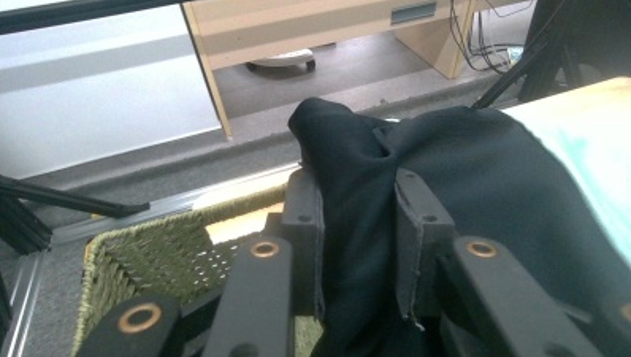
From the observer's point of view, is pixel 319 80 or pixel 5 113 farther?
pixel 319 80

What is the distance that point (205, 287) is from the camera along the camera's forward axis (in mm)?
357

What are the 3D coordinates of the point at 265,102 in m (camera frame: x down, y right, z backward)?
(-0.380, -0.248, -1.713)

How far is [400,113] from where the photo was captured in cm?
157.6

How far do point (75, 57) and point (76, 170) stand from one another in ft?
1.605

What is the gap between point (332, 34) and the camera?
1401mm

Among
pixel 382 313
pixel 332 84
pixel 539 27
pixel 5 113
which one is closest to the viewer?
pixel 382 313

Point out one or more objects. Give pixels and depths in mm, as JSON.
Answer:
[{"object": "garment", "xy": [360, 222], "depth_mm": 95}]

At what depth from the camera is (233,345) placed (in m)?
0.048

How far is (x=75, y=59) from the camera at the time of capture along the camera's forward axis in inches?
44.09

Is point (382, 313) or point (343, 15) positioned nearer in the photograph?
point (382, 313)

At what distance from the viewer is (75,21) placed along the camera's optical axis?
80.4 centimetres

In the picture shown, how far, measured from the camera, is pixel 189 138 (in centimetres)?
146.6

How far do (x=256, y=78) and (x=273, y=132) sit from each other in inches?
19.75

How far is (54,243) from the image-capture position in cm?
118.8

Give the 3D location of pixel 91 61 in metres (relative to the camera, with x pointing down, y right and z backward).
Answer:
(-0.393, -0.750, -1.140)

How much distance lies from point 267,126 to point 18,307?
42.11 inches

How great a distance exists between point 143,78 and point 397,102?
3.567 feet
